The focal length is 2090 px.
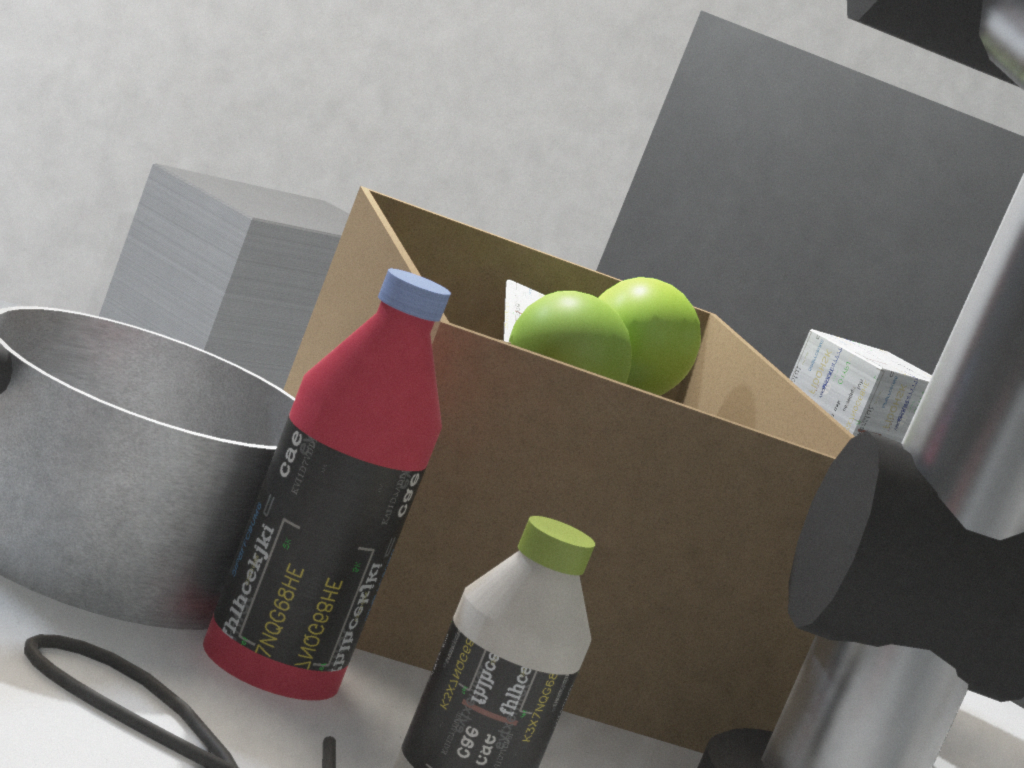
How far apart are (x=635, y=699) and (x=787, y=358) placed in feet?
1.79

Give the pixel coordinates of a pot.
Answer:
[121, 473]

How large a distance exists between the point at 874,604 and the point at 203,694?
299mm

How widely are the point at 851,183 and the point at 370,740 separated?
2.475 ft

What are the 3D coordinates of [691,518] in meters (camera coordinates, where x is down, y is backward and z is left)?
(0.068, -1.052, -0.090)

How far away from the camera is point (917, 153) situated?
1515mm

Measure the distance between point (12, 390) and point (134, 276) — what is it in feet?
9.60

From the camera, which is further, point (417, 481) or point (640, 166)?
point (640, 166)

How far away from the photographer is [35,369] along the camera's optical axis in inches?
37.00

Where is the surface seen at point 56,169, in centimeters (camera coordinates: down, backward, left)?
(-44.0, -428.6, 93.4)

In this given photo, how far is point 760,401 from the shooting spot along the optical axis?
128.5 centimetres

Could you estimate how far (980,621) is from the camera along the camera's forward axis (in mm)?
933

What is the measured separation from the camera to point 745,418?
129.9 cm

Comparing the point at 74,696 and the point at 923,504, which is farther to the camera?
the point at 923,504

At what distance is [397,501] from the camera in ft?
3.07

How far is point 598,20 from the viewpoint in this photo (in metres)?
4.74

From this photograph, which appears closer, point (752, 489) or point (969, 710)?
point (752, 489)

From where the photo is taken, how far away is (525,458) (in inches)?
40.50
